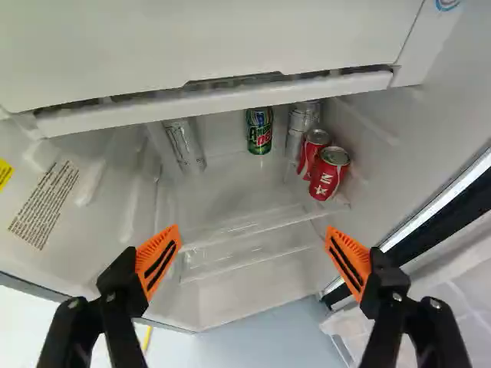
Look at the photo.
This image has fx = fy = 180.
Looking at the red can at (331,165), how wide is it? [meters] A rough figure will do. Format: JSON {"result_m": 0.05}
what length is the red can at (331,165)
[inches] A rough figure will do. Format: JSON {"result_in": 4}
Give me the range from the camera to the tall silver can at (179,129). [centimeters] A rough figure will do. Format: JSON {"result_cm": 35}
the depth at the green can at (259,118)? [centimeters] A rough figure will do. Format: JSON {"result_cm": 41}
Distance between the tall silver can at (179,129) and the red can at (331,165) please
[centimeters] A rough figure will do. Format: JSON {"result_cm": 29}
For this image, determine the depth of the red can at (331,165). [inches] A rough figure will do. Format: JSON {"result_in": 13}
